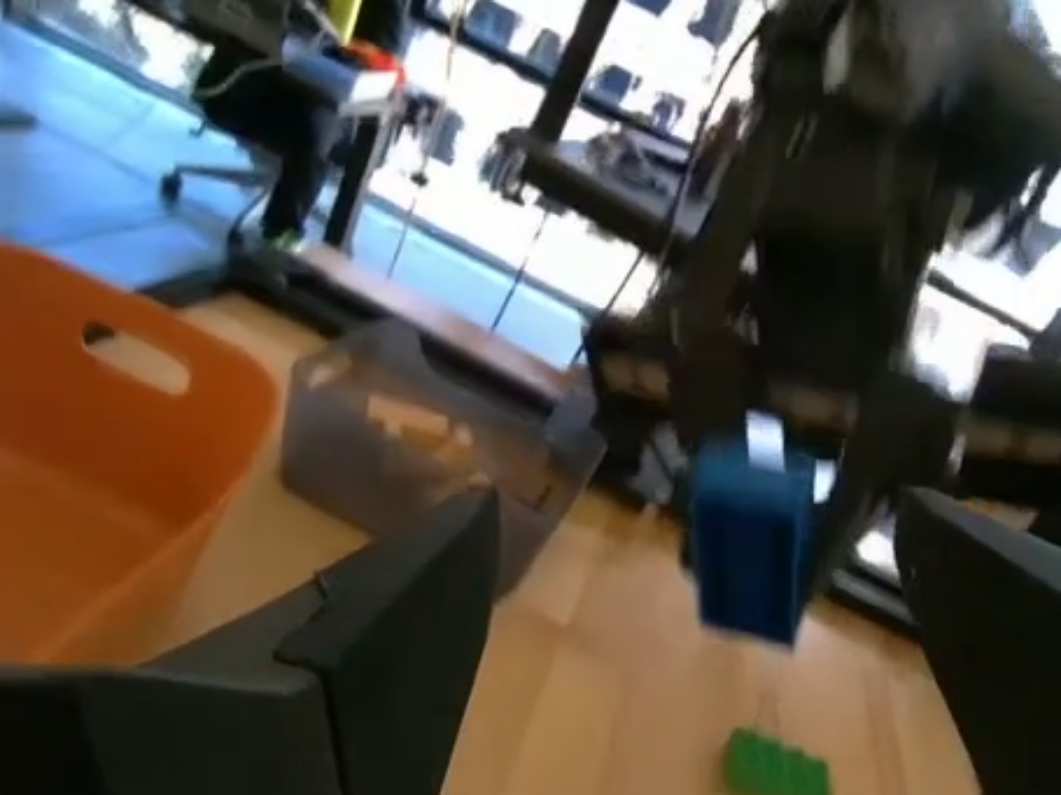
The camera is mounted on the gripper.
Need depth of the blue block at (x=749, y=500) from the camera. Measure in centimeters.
21.8 centimeters
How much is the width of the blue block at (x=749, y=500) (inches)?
1.4 inches
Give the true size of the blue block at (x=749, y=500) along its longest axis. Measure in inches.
2.1 inches
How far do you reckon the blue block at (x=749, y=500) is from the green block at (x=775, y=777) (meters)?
0.319 meters
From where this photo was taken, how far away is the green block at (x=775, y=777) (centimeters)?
45.9 centimeters
